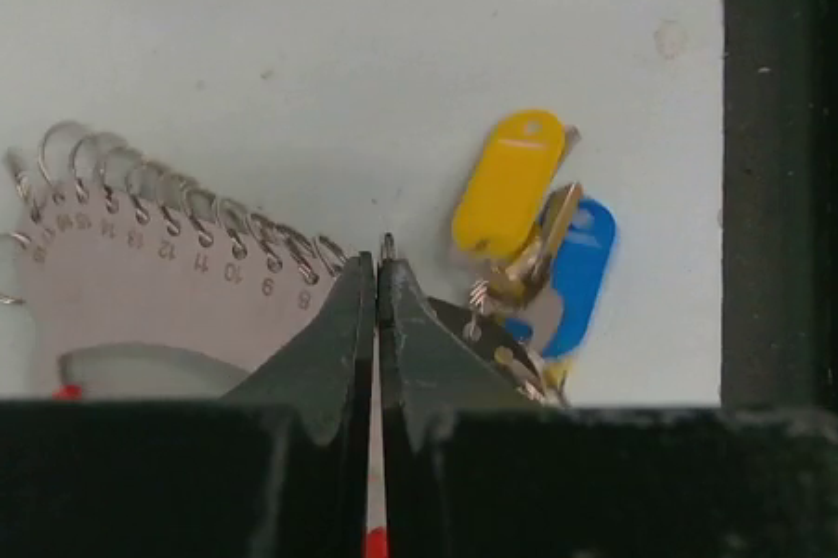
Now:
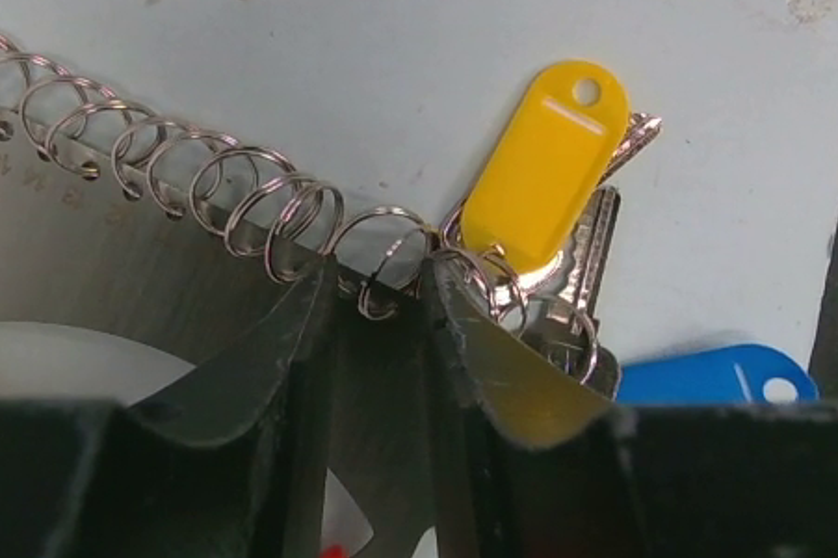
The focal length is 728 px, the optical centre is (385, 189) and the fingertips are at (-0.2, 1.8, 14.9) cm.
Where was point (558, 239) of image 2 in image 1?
[526, 226]
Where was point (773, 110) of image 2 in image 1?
[658, 121]
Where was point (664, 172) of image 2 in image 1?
[589, 174]
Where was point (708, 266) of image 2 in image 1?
[630, 242]
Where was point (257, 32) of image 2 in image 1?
[276, 102]
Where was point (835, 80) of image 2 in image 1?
[697, 95]
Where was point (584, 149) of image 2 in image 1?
[534, 164]
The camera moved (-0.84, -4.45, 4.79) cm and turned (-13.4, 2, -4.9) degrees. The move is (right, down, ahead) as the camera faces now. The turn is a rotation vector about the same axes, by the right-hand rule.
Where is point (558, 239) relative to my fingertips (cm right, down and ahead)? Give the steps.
Match in image 1: (526, 226)
Lens distortion: small
With the camera's turn undone = (526, 226) rotated by (13.4, -2, 4.9) degrees = (505, 66)
Parallax in y = 66 - 239 = -173 px
Pixels from centre = 66 - 189 = -123 px
Depth = (focal length × move down - pixels from centre × move ahead) / parallax = (728 × (-4.45) - (-123) × 4.79) / (-173) = (-3239.6 - (-589.17)) / (-173) = -2650.43 / (-173) = 15.3 cm
Right of the camera = (x - centre x) × depth / focal length = (558 - 385) × 15.3 / 728 = 3.6 cm
Down from the camera = (y - centre y) × depth / focal length = (239 - 189) × 15.3 / 728 = 1.1 cm
From the fingertips = (right, down, depth) - fingertips = (3.6, 1.1, 15.3) - (-0.2, 1.8, 14.9) = (3.8, -0.7, 0.4) cm
Between the fingers? maybe
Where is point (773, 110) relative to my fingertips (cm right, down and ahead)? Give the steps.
Match in image 1: (658, 121)
Lens distortion: small
With the camera's turn undone = (658, 121) rotated by (13.4, -2, 4.9) degrees = (654, -32)
Parallax in y = -32 - 110 = -142 px
Pixels from centre = -32 - 189 = -221 px
Depth = (focal length × move down - pixels from centre × move ahead) / parallax = (728 × (-4.45) - (-221) × 4.79) / (-142) = (-3239.6 - (-1058.59)) / (-142) = -2181.01 / (-142) = 15.4 cm
Right of the camera = (x - centre x) × depth / focal length = (773 - 385) × 15.4 / 728 = 8.2 cm
Down from the camera = (y - centre y) × depth / focal length = (110 - 189) × 15.4 / 728 = -1.7 cm
From the fingertips = (right, down, depth) - fingertips = (8.2, -1.7, 15.4) - (-0.2, 1.8, 14.9) = (8.4, -3.5, 0.5) cm
Between the fingers? no
